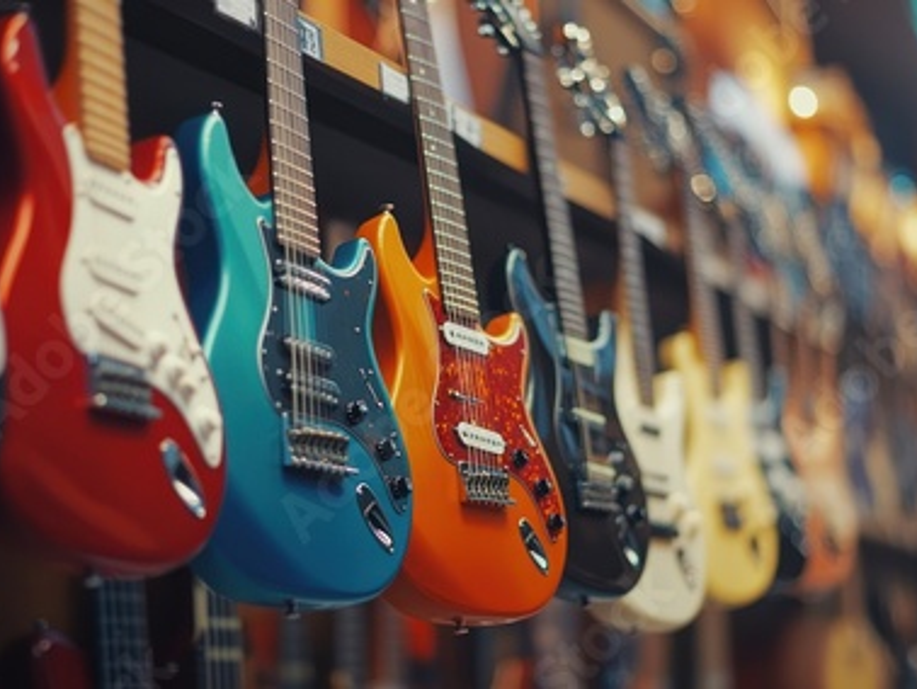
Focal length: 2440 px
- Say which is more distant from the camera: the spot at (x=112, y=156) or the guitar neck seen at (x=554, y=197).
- the guitar neck seen at (x=554, y=197)
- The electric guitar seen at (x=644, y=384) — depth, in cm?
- 359.0 cm
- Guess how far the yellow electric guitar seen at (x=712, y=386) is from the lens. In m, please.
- 4.065 m
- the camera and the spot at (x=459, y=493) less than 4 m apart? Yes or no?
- yes
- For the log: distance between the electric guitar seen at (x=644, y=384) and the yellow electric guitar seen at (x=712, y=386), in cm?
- 49.8 cm
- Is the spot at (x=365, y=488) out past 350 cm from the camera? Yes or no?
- no
